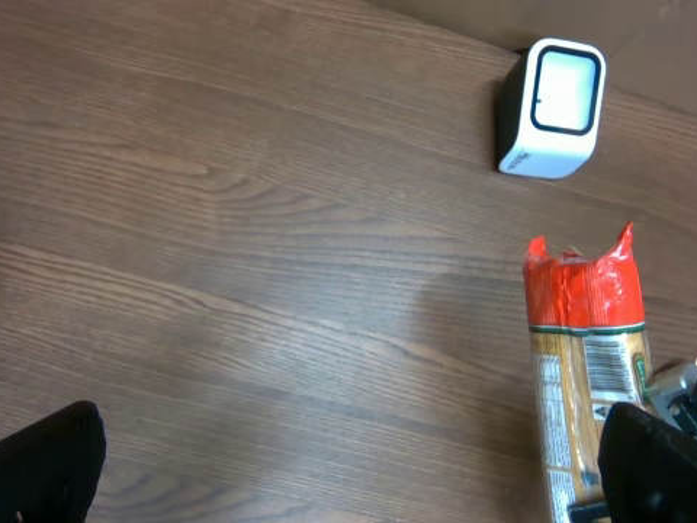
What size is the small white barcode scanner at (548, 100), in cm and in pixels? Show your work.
True span: about 13.7 cm
Opposite edges: (539, 176), (557, 39)
Span in the image = sqrt((557 - 539)^2 + (176 - 39)^2) = 138 px
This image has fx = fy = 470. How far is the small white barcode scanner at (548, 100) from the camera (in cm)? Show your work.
Depth = focal length * true span / span in the image = 470 * 13.7 / 138 = 46.7 cm
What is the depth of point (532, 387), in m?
0.481
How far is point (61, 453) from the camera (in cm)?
7.9
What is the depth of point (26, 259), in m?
0.416
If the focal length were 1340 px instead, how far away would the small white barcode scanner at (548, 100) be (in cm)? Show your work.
Depth = focal length * true span / span in the image = 1340 * 13.7 / 138 = 133.0 cm
